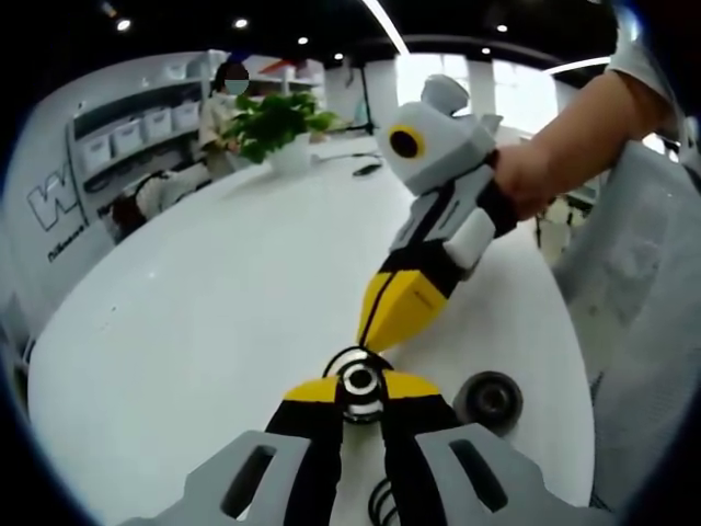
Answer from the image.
What's the straight distance from the small metal wheel near [359, 379] over to the held wheel near [487, 399]? Answer: I get 2.9in.
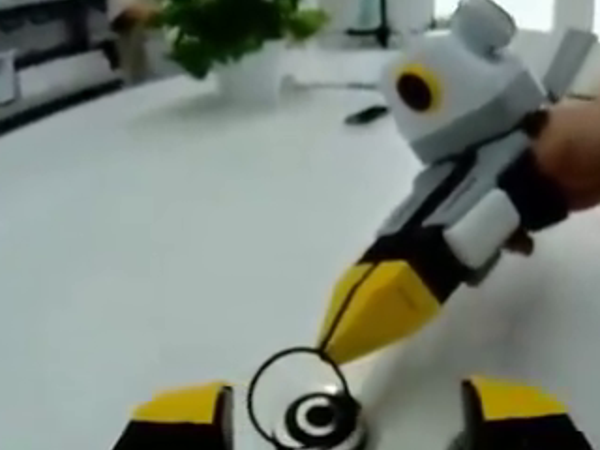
What's the straight distance from the potted plant near [229, 14] over to the spot at [225, 257]? Answer: I get 21.6in.
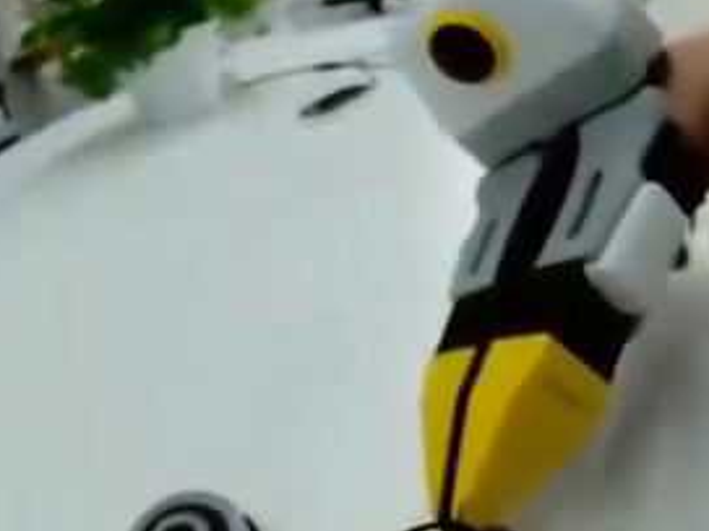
What's the straight distance from the spot at [327, 45] over to the spot at [413, 235]? Answer: I get 38.6in.
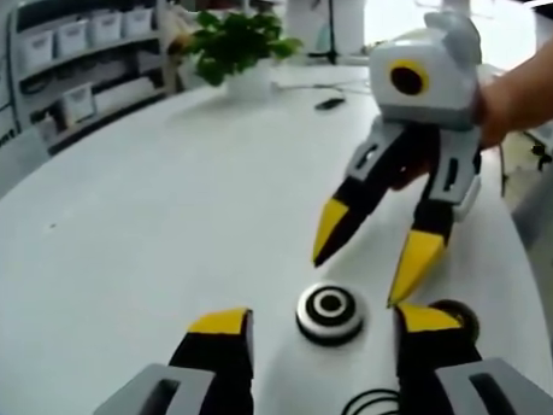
What's the straight distance from the spot at [335, 329] over to the green plant near [237, 42]? Answer: I get 28.3in.
